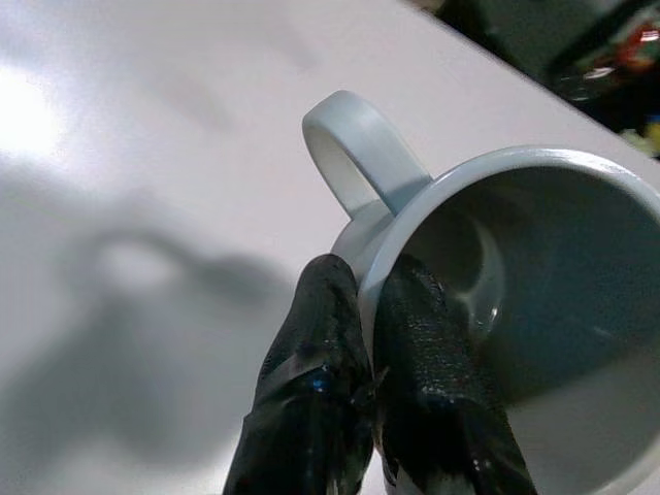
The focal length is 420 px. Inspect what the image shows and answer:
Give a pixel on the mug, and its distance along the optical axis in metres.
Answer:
[536, 279], 0.136 metres

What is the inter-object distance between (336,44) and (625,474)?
314 mm

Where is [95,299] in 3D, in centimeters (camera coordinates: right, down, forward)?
(-10.9, 2.6, 19.4)

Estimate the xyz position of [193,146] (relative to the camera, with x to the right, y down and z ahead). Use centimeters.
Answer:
(-8.0, -5.6, 24.4)

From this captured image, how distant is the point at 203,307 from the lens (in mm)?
214

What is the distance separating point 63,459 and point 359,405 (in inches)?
6.64

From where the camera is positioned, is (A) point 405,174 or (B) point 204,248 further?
(B) point 204,248

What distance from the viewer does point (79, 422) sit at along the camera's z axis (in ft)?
0.574

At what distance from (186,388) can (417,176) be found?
0.531 feet

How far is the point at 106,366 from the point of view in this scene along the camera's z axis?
0.186 meters

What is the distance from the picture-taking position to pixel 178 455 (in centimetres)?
18.5

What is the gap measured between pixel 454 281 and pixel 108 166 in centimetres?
18.3

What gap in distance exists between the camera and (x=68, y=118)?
21.8 centimetres

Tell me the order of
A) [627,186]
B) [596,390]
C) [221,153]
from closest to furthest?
[627,186]
[596,390]
[221,153]

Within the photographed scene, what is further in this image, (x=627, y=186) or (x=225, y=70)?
(x=225, y=70)

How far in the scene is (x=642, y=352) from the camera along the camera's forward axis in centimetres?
10.4

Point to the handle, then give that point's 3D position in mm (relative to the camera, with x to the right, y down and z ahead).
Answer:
[350, 144], at (4, -21, 87)

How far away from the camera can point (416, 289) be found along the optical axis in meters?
0.074

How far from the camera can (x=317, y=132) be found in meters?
0.102
